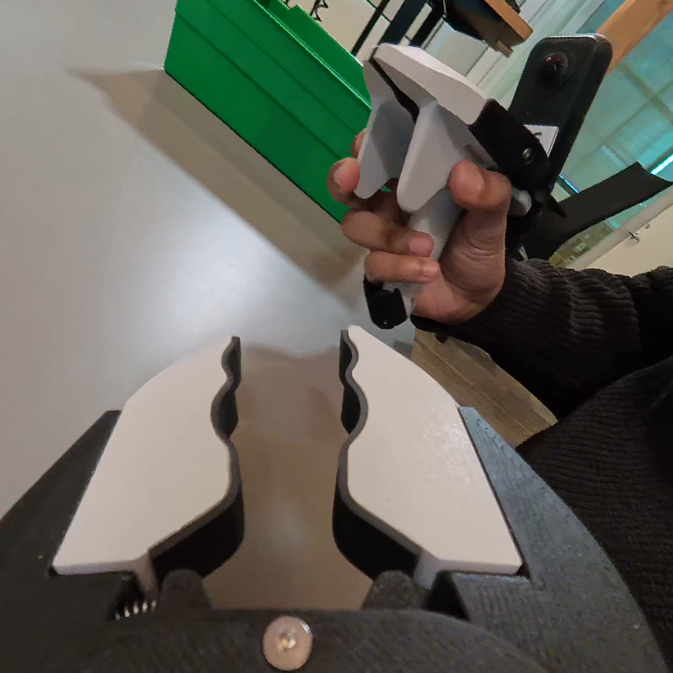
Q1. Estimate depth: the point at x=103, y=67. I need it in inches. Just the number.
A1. 13.8

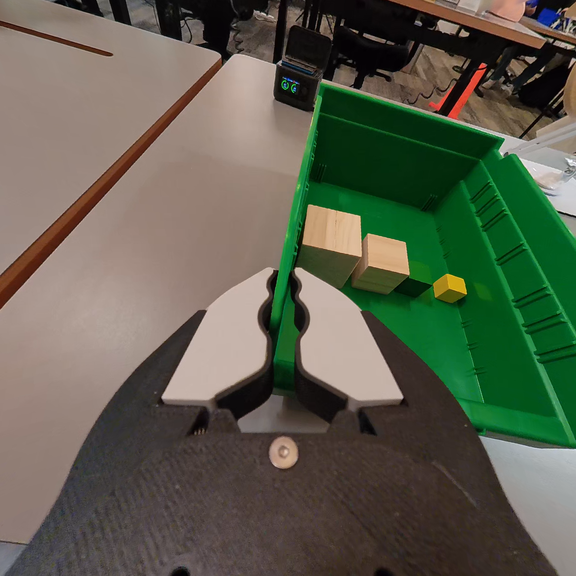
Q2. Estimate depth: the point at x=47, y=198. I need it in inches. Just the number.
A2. 9.4

